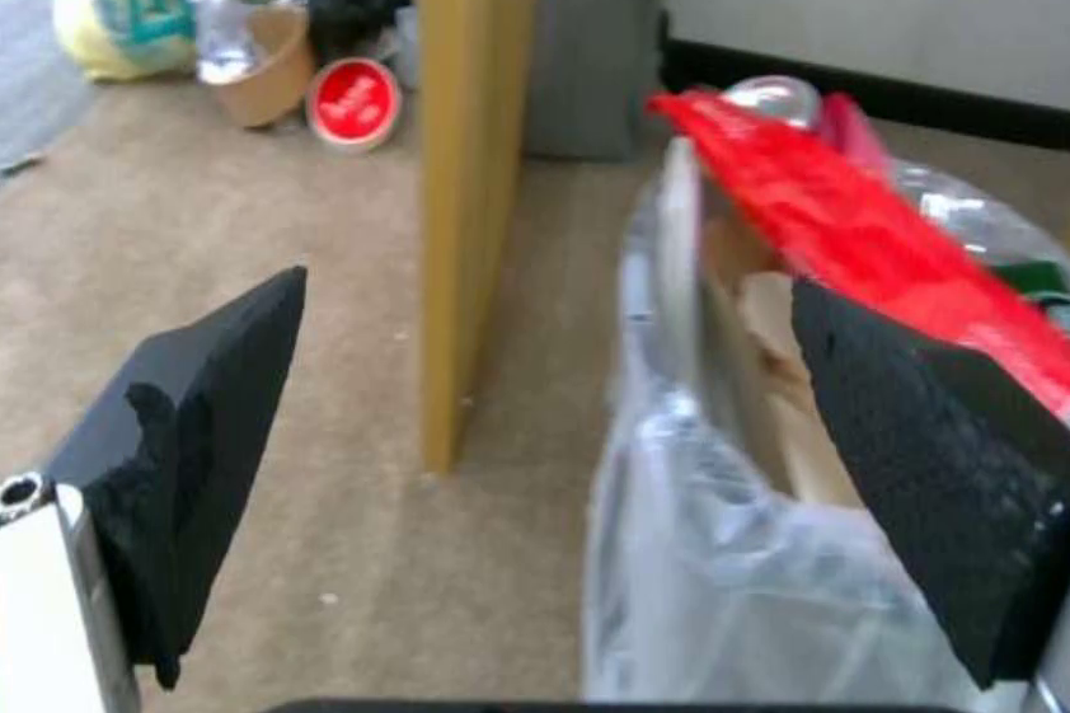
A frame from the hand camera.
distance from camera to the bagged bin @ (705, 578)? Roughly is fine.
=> 24 cm
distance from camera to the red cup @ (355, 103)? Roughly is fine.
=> 92 cm
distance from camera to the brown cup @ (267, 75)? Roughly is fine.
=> 89 cm
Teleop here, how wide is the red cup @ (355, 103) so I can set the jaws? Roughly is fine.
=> 13 cm
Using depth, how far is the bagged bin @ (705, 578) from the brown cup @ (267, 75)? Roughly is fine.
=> 83 cm
